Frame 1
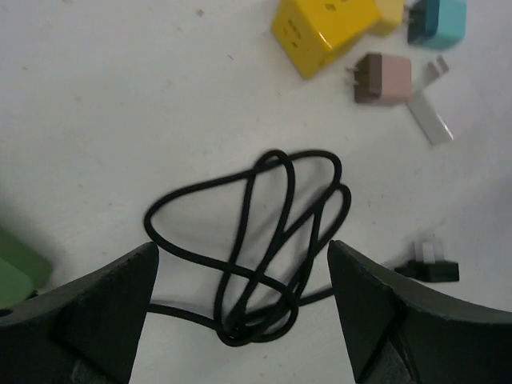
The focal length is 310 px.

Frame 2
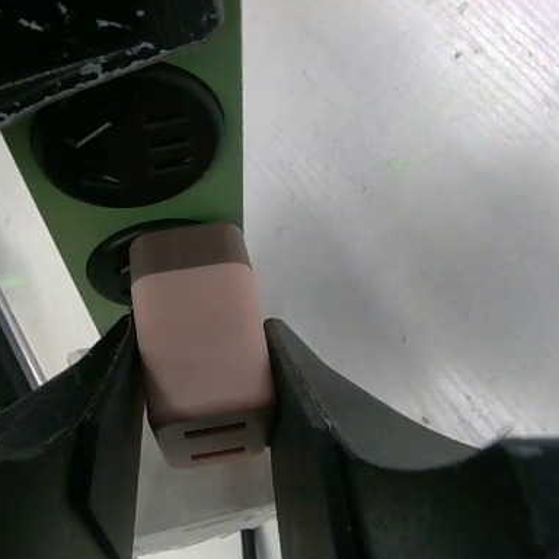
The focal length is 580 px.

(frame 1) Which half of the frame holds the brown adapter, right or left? Right
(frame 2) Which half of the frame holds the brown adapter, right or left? Left
